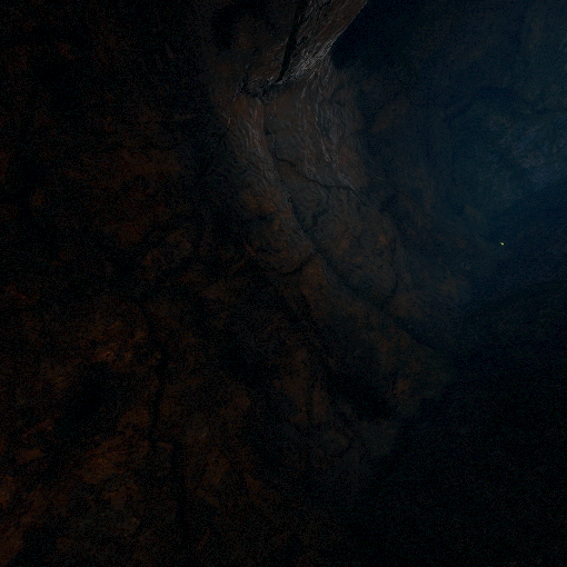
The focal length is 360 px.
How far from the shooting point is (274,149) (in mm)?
5385

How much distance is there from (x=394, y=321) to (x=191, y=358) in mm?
3049

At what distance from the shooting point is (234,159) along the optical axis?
4.66 m

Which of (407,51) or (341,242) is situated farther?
(407,51)

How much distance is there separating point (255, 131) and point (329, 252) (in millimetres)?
2070

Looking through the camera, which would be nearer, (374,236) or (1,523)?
(1,523)

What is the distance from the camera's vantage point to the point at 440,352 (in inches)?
193

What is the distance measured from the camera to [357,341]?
4.89 m

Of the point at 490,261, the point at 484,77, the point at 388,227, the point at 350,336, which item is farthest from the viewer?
the point at 484,77

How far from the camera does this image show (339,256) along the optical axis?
5673 mm

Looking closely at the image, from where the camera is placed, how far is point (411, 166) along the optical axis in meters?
8.71

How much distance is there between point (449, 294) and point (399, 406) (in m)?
2.98

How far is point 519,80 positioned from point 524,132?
154 centimetres

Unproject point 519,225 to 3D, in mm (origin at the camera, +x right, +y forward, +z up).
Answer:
(6033, 8813, 1478)

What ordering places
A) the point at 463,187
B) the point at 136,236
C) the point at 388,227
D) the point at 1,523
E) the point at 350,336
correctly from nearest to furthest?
the point at 1,523 < the point at 136,236 < the point at 350,336 < the point at 388,227 < the point at 463,187

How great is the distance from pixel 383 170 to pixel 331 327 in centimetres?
433

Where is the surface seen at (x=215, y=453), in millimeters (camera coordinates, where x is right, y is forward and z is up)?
(-572, 3013, -1440)

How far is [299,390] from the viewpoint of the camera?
419 centimetres

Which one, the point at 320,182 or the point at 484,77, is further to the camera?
the point at 484,77

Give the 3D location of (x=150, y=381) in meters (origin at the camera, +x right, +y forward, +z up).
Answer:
(-1.12, 3.07, -0.84)

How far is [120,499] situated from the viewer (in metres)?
2.70

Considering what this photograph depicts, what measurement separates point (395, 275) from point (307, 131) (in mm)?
2788

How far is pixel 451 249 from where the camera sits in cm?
727
